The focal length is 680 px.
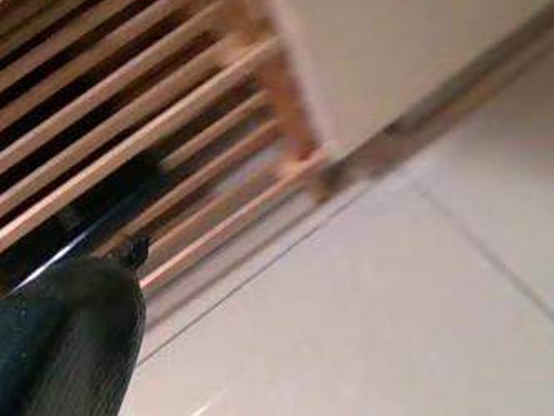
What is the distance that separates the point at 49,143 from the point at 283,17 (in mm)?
275

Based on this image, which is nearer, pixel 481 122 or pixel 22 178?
pixel 22 178

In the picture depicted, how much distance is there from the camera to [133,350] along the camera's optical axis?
9.3 cm

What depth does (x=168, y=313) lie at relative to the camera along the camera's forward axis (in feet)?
2.714

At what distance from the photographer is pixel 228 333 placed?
0.793 m

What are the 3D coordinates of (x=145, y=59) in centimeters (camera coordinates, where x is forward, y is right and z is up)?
(67.4, -13.0, 14.7)

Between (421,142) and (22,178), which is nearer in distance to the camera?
(22,178)

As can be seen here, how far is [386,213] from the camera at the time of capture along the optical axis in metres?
0.815

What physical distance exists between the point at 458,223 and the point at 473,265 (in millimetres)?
55

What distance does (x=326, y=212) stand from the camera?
2.735ft

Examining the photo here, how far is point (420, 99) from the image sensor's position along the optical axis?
836 mm

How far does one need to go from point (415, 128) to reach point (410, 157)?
43 millimetres

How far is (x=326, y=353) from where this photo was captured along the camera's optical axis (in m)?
0.750

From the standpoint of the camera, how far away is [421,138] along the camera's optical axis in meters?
0.855

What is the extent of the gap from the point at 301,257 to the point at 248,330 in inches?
4.25

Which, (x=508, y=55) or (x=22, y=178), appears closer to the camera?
(x=22, y=178)

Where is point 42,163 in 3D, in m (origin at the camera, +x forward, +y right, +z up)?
(0.702, -0.242, 0.045)

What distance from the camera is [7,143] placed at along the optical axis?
2.264 feet

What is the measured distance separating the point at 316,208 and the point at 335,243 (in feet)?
0.179

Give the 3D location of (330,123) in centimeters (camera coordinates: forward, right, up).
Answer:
(78.8, 6.2, 9.7)

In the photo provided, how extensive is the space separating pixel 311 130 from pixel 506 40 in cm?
29.9
